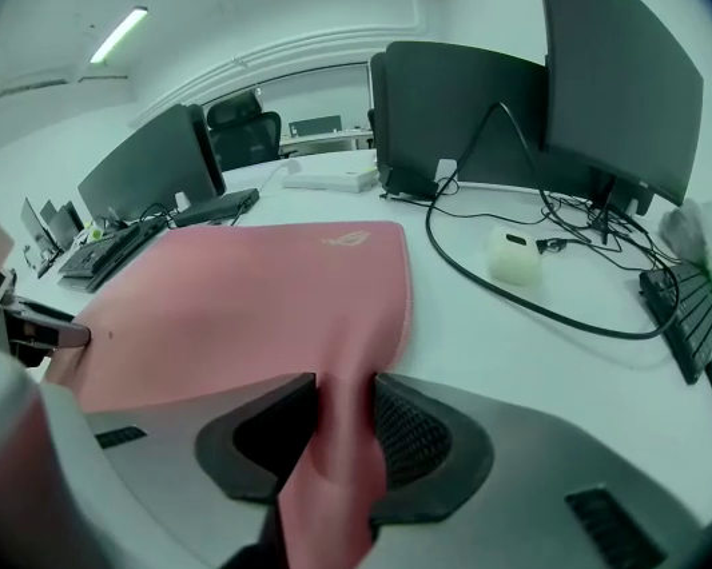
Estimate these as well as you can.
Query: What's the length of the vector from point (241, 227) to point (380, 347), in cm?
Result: 27.4 centimetres.
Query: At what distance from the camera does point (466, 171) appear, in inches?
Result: 12.6 inches.
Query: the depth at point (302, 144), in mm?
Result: 2322 millimetres.
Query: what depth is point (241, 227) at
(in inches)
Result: 10.9 inches.
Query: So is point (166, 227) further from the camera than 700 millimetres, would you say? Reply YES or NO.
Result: NO.
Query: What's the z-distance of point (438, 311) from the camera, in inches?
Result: 6.0 inches.
